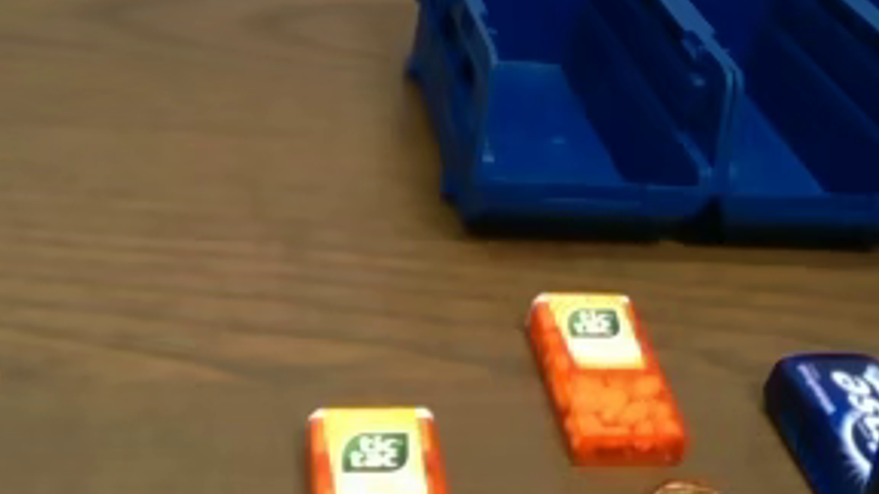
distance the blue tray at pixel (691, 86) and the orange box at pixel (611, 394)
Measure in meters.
0.134 meters
